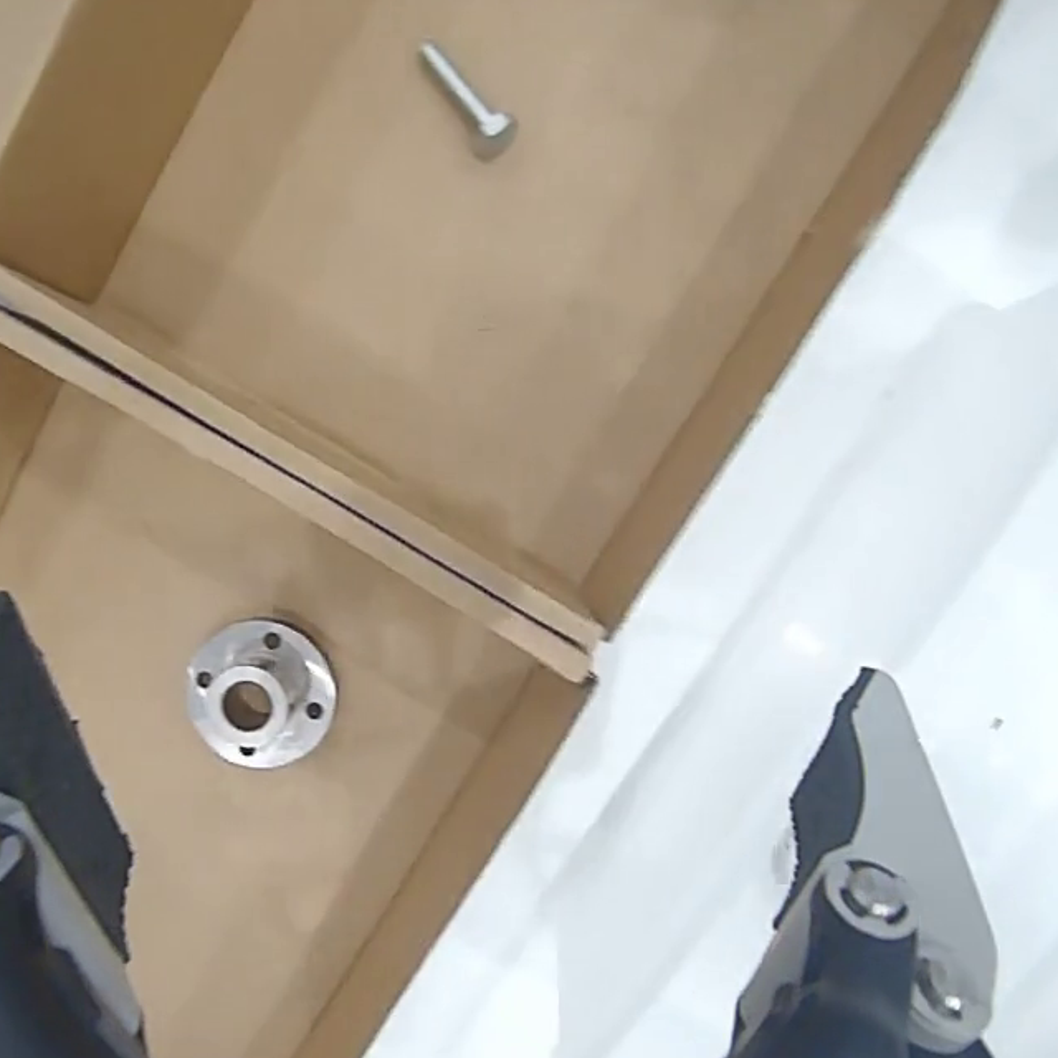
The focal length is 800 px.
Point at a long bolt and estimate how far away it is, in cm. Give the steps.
Pixel: (465, 104)
Edge pixels: (418, 60), (506, 148)
Size in the image = sqrt((506 - 418)^2 + (148 - 60)^2) = 124 px
True size ≈ 4.3 cm
Depth = focal length * true size / size in the image = 800 * 4.3 / 124 = 27.7 cm
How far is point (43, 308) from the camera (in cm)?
21.6
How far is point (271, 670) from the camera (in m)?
0.284
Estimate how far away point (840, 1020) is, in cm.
7.0
